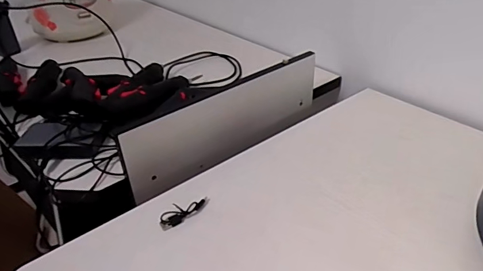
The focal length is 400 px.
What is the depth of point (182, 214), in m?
0.534
